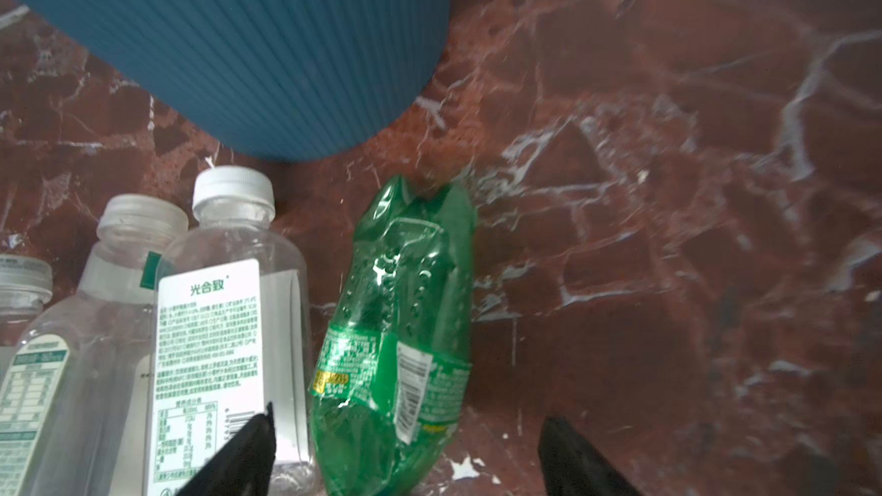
Question: How far the fingers are from the blue bin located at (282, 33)?
A: 9.2 cm
B: 13.8 cm
C: 6.2 cm
Answer: B

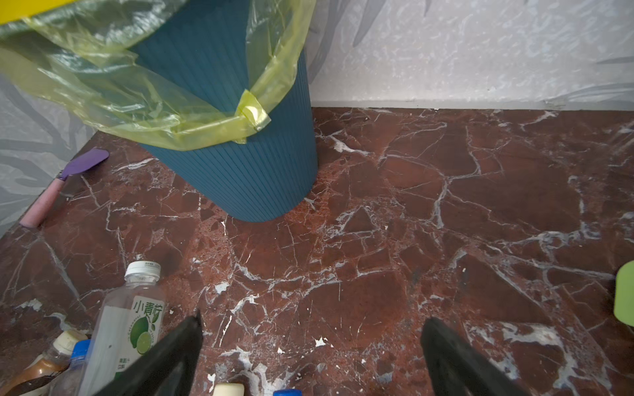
Question: How far the fingers are from the blue cap located at (80, 349)?
A: 20.3 cm
B: 36.3 cm
C: 65.0 cm
Answer: B

